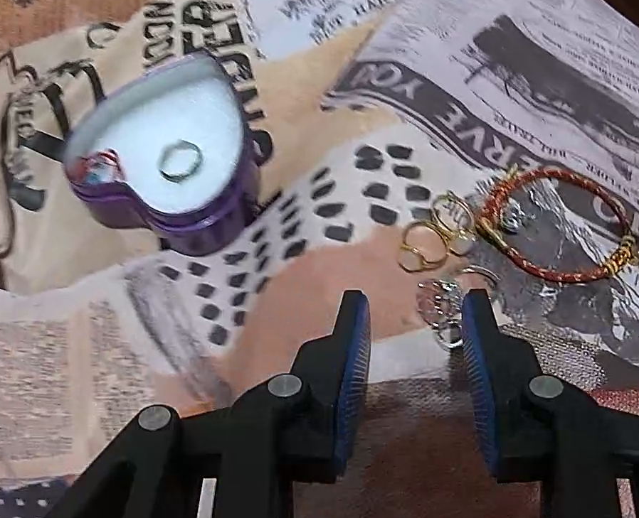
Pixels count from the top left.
Which is nearer to us in this shot, the purple heart-shaped box seen at 168,163 or pixel 450,239?
Pixel 450,239
Identify the one closer to the camera: pixel 112,326 or pixel 176,31.
Pixel 112,326
Using depth, how far is pixel 112,326 from the purple heart-shaped box seen at 168,163?
7.8 centimetres
What's the distance from my viewpoint to pixel 52,258?
20.0 centimetres
Tell me how far into the scene pixel 362,505 sits, measured from the camera.
11.1 centimetres
I want to know how far pixel 450,239 is from pixel 612,313.
6.7 centimetres
Distance of pixel 226,228 from the lens?
19.4 centimetres
Tell me how far into the scene pixel 612,313 sits, measured from the camera.
12.8 centimetres
